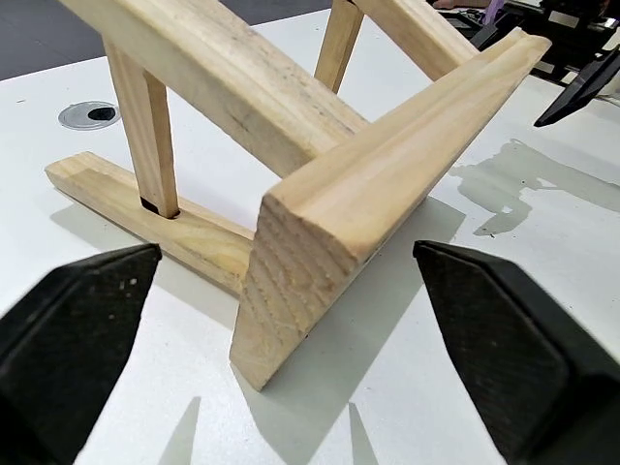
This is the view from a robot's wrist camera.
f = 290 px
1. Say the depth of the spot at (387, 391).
~0.166 meters
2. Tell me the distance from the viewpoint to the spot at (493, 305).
~0.063 meters
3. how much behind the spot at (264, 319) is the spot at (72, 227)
~0.093 meters
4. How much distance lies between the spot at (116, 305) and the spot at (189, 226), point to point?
~0.125 meters
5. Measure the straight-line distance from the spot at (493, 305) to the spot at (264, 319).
~0.075 meters
